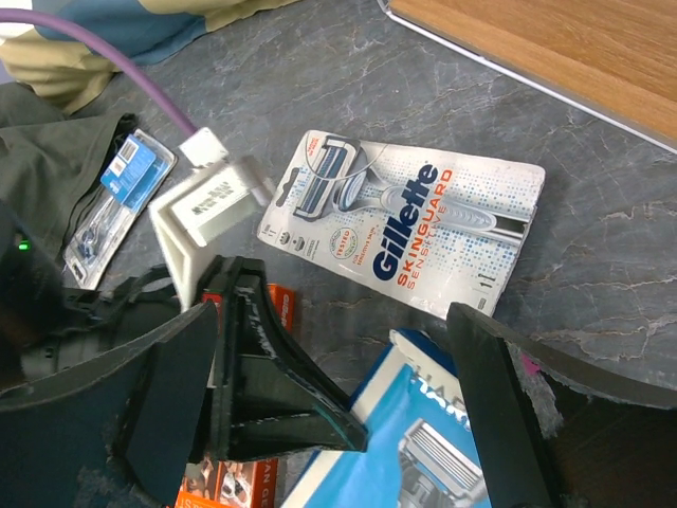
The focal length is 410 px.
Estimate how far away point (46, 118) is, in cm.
52.7
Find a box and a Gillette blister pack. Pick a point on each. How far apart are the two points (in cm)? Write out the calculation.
Box: pixel (213, 484), depth ~ 29.1 cm
Gillette blister pack: pixel (424, 227), depth ~ 26.6 cm
Offset across the image ~ 23.1 cm
Depth offset = 29.1 - 26.6 = 2.5 cm
Total distance = sqrt(offset across the image**2 + depth offset**2) = sqrt(23.1**2 + 2.5**2) = 23.2 cm
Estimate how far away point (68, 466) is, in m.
0.067
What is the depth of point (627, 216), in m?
0.232
